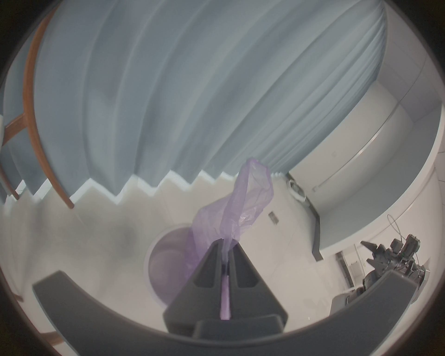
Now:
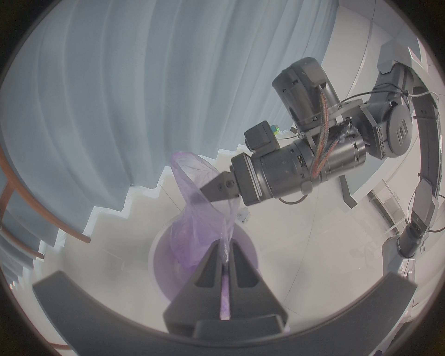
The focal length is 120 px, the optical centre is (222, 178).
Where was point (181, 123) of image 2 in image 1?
[202, 142]
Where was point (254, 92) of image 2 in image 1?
[269, 136]
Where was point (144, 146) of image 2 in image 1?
[166, 150]
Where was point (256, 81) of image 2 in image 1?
[275, 129]
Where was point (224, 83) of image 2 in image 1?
[250, 122]
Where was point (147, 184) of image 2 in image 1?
[150, 181]
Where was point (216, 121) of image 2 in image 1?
[230, 149]
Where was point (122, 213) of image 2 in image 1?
[114, 198]
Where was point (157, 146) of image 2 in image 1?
[174, 152]
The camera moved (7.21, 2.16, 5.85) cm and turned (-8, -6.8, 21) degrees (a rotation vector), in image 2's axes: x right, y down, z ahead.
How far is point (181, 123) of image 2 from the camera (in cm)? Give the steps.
Match in image 1: (202, 142)
Lens distortion: too large to triangulate
Depth by eye ≈ 43.2 cm
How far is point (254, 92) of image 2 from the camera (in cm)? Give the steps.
Match in image 1: (269, 136)
Lens distortion: too large to triangulate
Depth by eye ≈ 58.8 cm
